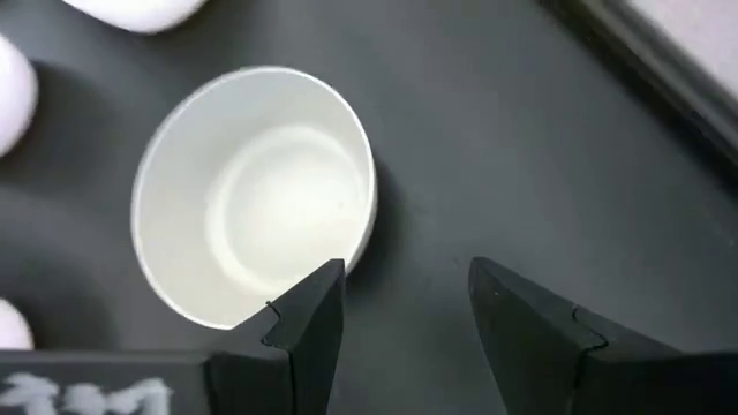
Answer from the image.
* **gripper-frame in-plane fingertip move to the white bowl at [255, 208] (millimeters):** 99 left / 43 down
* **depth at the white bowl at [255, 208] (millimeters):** 283
